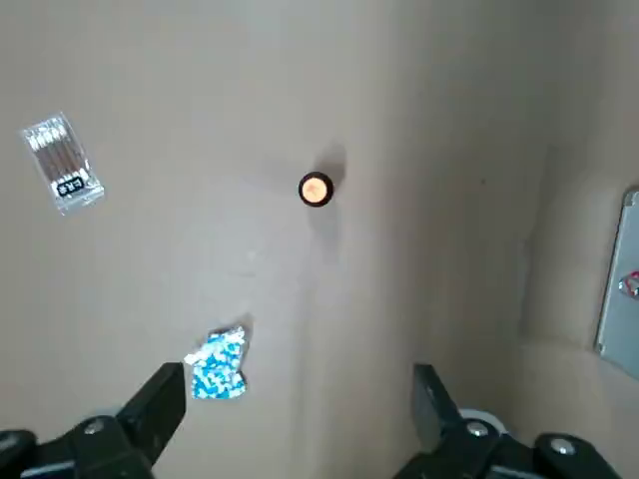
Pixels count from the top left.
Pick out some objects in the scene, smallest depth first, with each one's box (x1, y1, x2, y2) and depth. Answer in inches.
1. clear plastic snack package: [21, 113, 104, 215], 22.3 in
2. blue white plastic packet: [184, 325, 248, 399], 23.3 in

